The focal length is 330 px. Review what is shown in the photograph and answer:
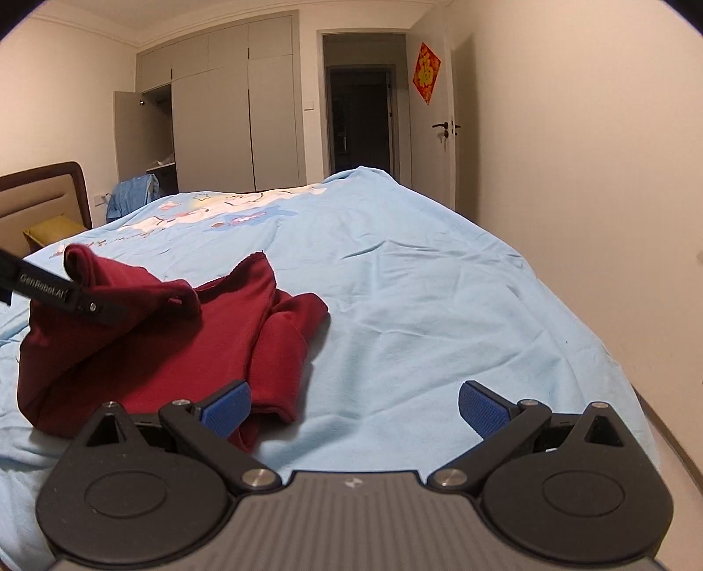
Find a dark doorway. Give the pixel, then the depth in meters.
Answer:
(360, 123), 3.916 meters

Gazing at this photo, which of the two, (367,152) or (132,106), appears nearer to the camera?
(132,106)

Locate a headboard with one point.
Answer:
(39, 197)

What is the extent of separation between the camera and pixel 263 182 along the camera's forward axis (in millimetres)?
2808

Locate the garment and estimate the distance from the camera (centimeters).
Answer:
(175, 350), 25.6 centimeters

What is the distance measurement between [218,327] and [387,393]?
0.565 ft

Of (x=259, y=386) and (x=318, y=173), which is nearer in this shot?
(x=259, y=386)

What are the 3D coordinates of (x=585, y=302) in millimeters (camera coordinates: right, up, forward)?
(1105, 19, 1284)

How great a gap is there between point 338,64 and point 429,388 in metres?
4.164

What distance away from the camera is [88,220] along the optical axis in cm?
173.9

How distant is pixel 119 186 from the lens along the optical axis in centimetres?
224.8

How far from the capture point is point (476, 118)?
2.127m

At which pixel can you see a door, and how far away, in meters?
[444,131], 2.032 meters

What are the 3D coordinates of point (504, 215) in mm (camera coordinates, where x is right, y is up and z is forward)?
(1018, 625, 2018)

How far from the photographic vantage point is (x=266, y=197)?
4.469 ft

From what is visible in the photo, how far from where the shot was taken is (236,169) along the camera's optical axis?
272.8 cm

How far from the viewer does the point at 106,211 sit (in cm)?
220.0

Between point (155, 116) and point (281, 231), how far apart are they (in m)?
3.454

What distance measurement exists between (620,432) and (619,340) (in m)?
1.459

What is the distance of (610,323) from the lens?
1117 millimetres

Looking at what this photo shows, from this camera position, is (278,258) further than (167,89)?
No

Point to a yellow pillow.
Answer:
(52, 230)
